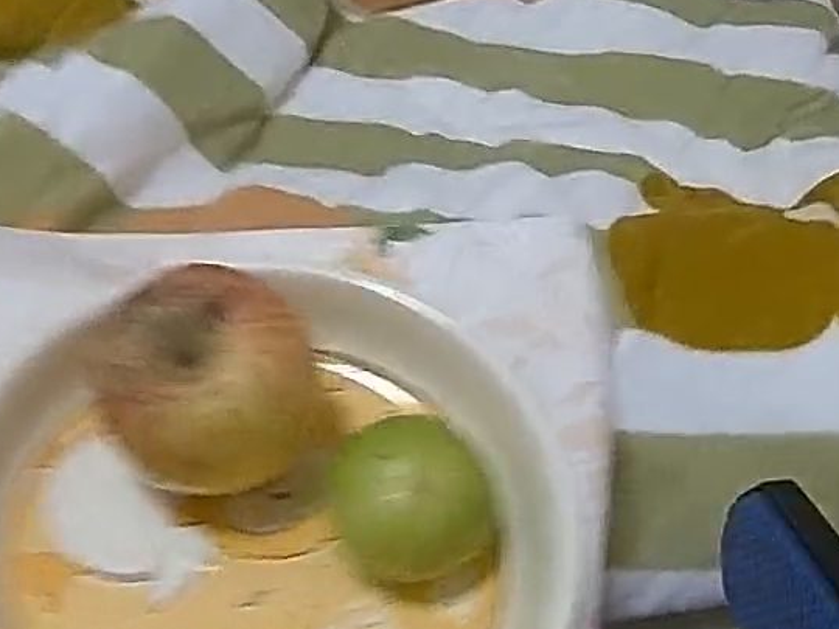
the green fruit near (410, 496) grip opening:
1.8 inches.
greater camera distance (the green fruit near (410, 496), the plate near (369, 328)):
The plate.
